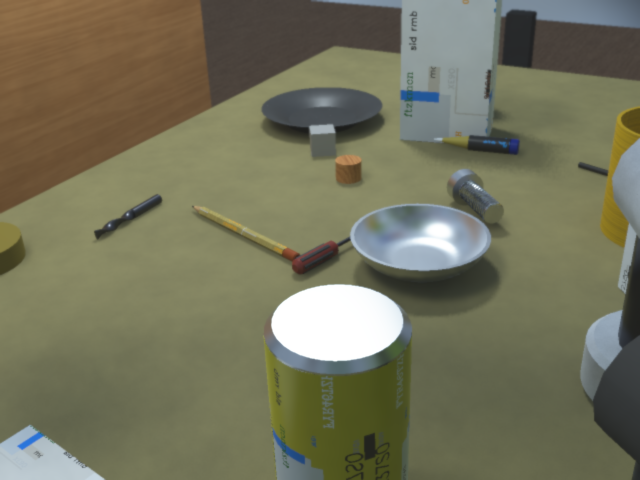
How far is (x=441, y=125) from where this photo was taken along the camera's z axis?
2.734ft

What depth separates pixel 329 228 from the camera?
26.69 inches

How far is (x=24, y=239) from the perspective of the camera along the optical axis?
680mm

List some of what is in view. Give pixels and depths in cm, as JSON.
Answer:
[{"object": "cylinder", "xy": [348, 169], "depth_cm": 75.1}, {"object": "pencil", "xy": [247, 233], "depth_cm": 66.0}]

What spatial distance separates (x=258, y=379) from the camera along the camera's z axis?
49.8 cm

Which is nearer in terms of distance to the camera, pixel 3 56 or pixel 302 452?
pixel 302 452

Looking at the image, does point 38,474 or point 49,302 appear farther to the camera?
point 49,302

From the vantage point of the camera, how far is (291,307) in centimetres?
35.1

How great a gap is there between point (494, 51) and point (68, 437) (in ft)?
1.863

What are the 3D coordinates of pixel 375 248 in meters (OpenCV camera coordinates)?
(0.045, 0.007, 0.628)

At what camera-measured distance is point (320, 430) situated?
33.0cm

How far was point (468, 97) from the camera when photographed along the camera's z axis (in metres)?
0.810

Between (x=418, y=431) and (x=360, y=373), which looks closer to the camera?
(x=360, y=373)

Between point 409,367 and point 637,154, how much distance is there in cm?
19.2

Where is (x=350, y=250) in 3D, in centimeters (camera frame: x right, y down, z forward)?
(2.5, 0.9, 64.2)

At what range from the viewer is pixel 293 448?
0.344 meters

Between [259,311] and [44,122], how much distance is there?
26.08 inches

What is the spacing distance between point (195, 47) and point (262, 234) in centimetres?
76.3
